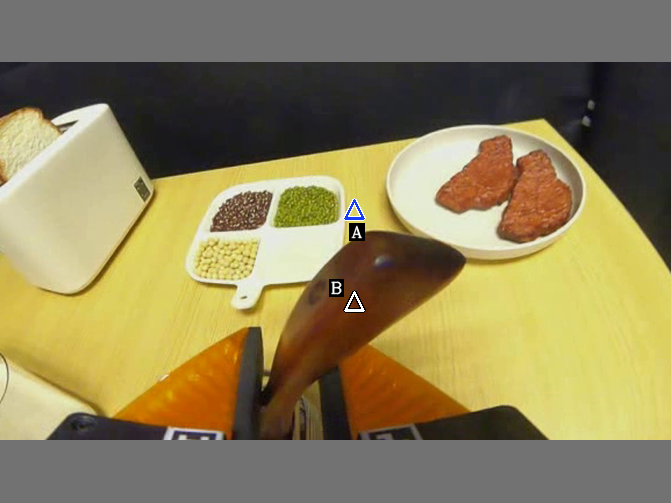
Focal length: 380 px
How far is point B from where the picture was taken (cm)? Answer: 8.2
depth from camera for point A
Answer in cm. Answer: 37.6
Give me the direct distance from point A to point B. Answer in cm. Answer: 30.1
